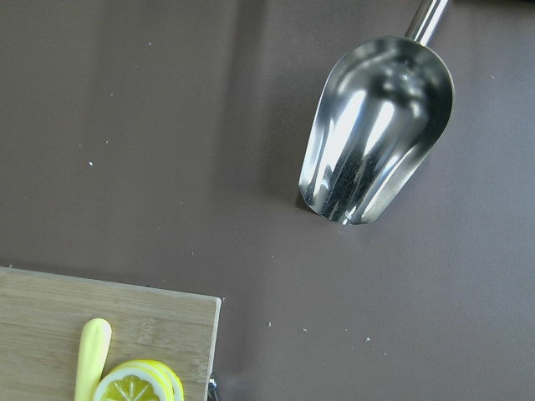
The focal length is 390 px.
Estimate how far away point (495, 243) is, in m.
0.32
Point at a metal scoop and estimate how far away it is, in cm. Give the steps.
Pixel: (383, 112)
Endpoints: (323, 88), (444, 128)
Span in pixels = √((444 − 323)² + (128 − 88)²) = 127 px
Physical span ≈ 9.7 cm
Depth = focal length × physical span / span in pixels = 390 × 9.7 / 127 = 29.8 cm
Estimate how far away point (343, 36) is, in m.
0.34
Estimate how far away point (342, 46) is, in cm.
34.1
